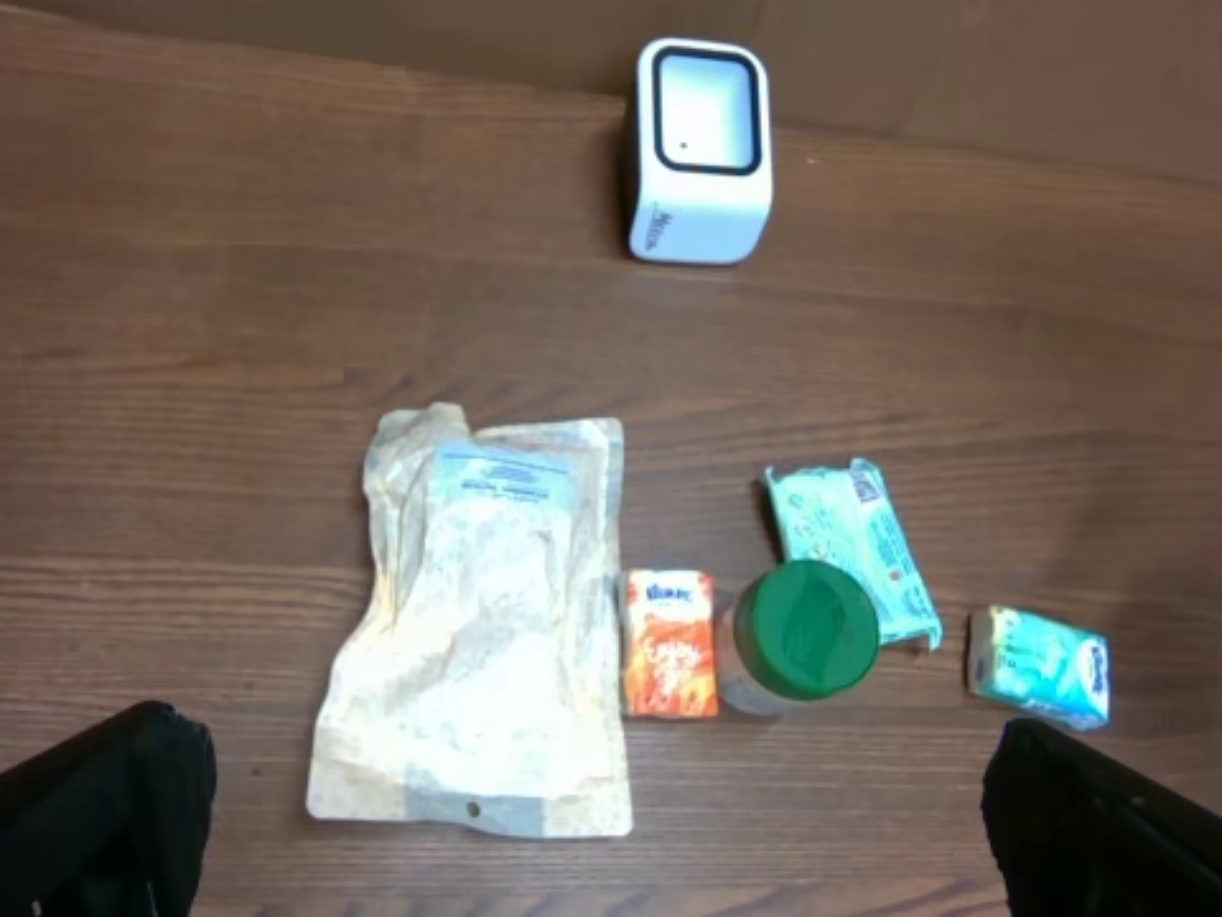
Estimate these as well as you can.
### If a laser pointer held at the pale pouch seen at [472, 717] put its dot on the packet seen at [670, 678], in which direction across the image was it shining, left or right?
Right.

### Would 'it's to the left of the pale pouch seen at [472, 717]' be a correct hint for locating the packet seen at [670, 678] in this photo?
No.

